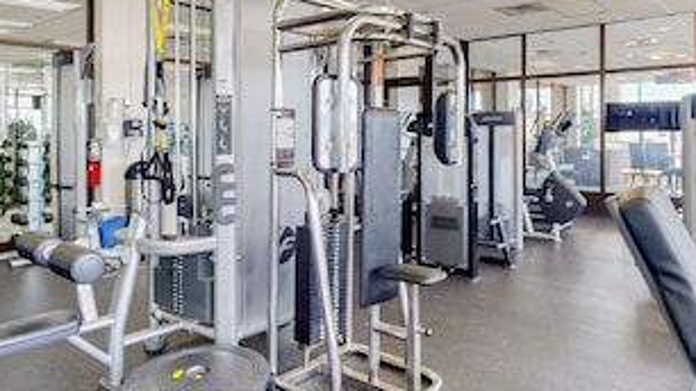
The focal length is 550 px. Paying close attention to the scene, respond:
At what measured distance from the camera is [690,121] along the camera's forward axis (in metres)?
3.70

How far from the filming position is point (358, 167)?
2.74m

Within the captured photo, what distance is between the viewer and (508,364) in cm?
339

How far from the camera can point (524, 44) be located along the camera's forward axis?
921 cm

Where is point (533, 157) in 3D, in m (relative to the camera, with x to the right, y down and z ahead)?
(2.47, -0.54, 7.25)

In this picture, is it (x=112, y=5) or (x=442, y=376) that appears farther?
(x=112, y=5)

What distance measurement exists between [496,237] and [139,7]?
503cm

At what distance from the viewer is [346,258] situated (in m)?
2.97

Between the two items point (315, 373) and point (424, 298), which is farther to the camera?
point (424, 298)

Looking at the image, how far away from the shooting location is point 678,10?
292 inches

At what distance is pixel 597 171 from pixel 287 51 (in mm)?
7278

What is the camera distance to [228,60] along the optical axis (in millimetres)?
2704

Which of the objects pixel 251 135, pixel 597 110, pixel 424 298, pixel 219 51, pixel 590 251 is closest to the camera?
pixel 219 51

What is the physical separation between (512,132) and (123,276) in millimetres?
4169

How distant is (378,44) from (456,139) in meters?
0.78

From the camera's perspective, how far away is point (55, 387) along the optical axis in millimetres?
3116

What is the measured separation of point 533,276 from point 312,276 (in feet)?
10.3

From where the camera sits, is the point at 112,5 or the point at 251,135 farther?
the point at 112,5

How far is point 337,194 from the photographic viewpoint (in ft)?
10.1

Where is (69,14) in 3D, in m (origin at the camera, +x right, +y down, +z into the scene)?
(-3.51, -2.31, 6.76)

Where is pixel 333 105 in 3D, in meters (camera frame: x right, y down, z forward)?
(-0.07, -0.44, 2.58)

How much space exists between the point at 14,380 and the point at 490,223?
4.32 metres

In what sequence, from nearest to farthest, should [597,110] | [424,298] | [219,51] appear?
[219,51]
[424,298]
[597,110]
